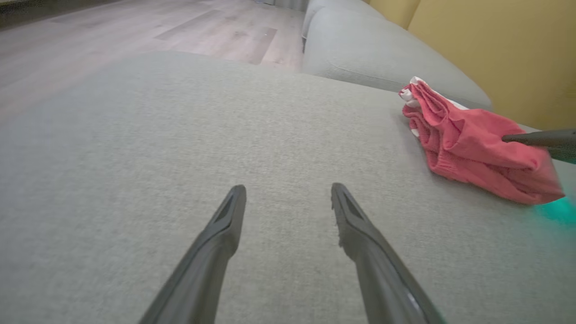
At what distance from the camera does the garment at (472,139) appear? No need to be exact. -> 8 in
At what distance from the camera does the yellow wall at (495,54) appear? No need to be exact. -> 28 in
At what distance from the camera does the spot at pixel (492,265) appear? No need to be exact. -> 7 in
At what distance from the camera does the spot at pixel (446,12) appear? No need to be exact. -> 40 in
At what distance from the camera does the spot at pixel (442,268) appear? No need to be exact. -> 7 in
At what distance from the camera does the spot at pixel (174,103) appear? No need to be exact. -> 10 in
